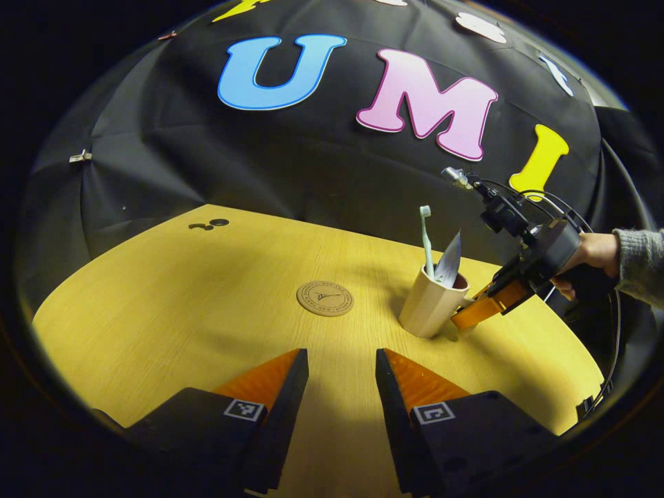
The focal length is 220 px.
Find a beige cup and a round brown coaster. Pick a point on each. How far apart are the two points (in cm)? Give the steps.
Beige cup: at (434, 299), depth ~ 27.6 cm
Round brown coaster: at (324, 298), depth ~ 35.0 cm
Difference across the image ~ 15.6 cm
Depth difference = 35.0 - 27.6 = 7.4 cm
Distance = sqrt(difference across the image**2 + depth difference**2) = sqrt(15.6**2 + 7.4**2) = 17.3 cm
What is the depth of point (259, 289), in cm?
33.0
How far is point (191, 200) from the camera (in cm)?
58.9
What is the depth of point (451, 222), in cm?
61.8
